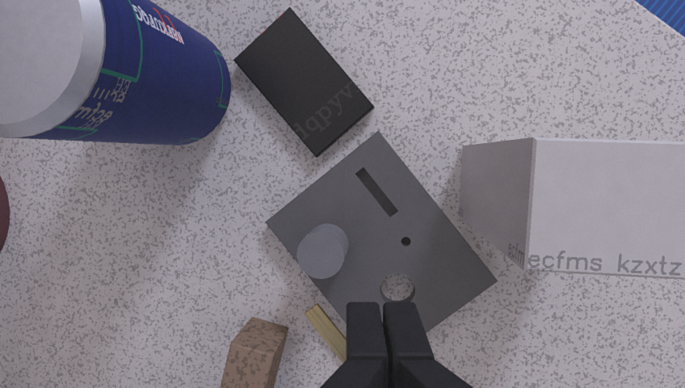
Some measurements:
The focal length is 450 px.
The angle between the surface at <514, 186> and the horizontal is 90°.
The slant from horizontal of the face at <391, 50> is 0°.
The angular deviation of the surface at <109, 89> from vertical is 0°.
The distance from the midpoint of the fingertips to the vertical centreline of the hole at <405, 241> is 1.4 cm.
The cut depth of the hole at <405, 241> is 0.6 cm.
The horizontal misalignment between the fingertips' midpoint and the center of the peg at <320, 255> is 3.1 cm.
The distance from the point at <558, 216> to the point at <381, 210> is 12.1 cm.
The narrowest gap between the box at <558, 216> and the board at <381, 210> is 0.5 cm.
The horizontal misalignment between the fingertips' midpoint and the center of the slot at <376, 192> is 3.2 cm.
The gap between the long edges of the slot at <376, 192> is 0.6 cm.
